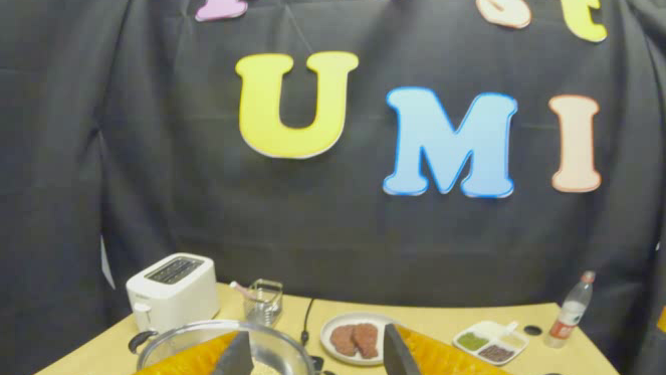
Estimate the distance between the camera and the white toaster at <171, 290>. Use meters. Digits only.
0.585
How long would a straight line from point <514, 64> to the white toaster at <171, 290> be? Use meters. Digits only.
1.097
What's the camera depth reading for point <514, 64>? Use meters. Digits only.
0.760
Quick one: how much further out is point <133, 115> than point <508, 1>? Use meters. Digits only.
0.205
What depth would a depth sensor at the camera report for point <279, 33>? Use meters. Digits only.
0.843
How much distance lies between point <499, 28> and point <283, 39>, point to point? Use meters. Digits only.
0.649
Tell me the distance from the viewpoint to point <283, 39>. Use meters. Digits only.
0.846
